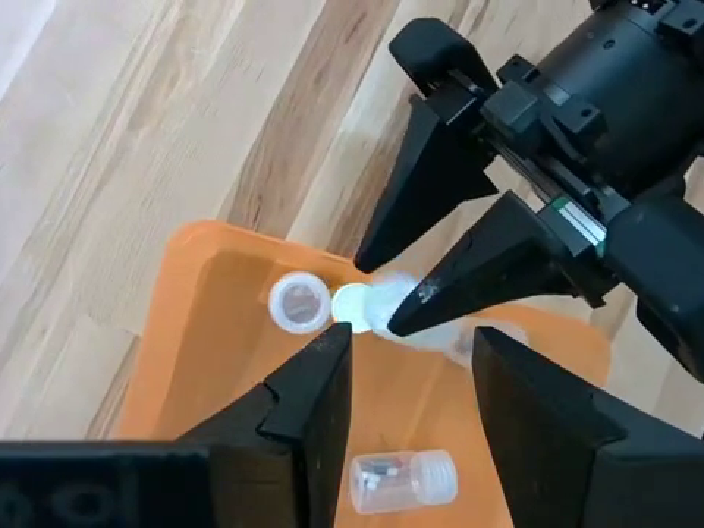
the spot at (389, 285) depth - 20.5 centimetres
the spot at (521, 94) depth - 17.0 centimetres
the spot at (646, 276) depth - 12.4 centimetres
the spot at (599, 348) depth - 28.5 centimetres
